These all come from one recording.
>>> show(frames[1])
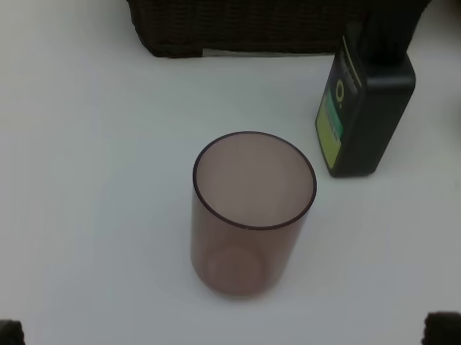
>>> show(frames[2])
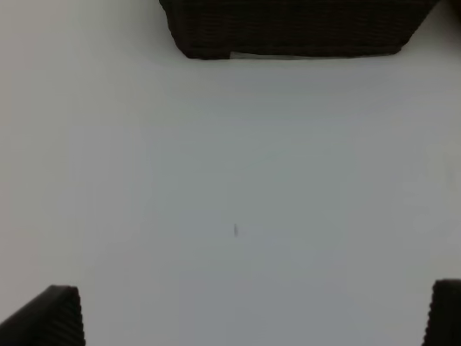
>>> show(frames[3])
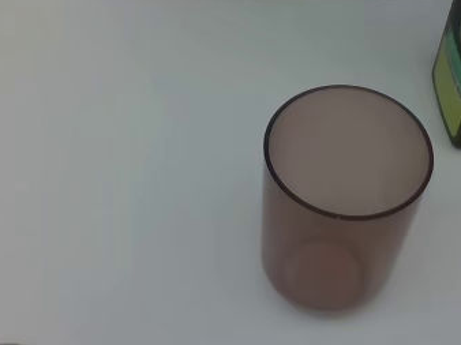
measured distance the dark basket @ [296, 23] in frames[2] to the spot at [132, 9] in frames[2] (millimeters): 202
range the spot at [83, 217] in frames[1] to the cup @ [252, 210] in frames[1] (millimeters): 125
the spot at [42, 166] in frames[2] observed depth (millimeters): 454
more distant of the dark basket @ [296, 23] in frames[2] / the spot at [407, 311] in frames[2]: dark basket @ [296, 23] in frames[2]
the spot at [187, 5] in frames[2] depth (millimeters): 488
